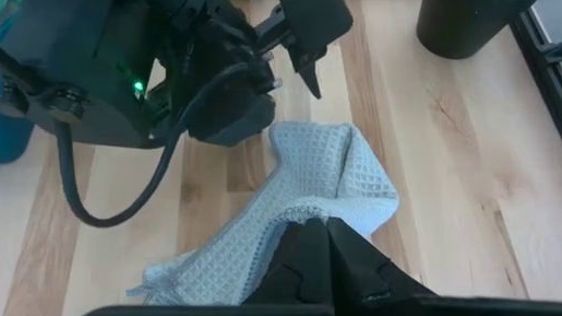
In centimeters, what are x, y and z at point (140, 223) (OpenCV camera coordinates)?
(-12.7, 5.9, 31.7)

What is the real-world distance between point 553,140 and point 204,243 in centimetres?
37.8

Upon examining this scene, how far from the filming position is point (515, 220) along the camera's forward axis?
0.33m

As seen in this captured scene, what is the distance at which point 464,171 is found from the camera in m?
0.35

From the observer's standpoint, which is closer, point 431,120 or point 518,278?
point 518,278

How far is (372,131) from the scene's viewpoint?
0.37 meters

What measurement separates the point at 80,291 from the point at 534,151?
457 millimetres

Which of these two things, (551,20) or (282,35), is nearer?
(282,35)

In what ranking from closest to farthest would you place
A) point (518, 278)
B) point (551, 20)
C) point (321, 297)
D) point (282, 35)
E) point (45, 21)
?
point (321, 297), point (45, 21), point (282, 35), point (518, 278), point (551, 20)

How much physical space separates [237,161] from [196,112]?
12.9cm

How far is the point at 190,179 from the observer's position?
0.34 m

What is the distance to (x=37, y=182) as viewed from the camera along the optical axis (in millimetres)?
332

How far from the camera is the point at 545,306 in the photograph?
0.04 metres

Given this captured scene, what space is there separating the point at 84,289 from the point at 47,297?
0.096 feet

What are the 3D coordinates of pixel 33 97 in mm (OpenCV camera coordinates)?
(-110, -27, 157)

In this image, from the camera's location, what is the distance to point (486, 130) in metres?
0.38

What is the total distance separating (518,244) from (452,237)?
2.45 inches

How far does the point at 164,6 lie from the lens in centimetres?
20.0

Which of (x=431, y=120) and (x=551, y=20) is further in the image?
(x=551, y=20)

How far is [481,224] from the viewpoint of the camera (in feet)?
1.08

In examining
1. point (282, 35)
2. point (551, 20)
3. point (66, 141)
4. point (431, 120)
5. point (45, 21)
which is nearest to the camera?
point (45, 21)

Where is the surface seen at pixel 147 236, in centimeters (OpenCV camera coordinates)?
(-11.8, 7.0, 31.2)

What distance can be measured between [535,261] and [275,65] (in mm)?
326
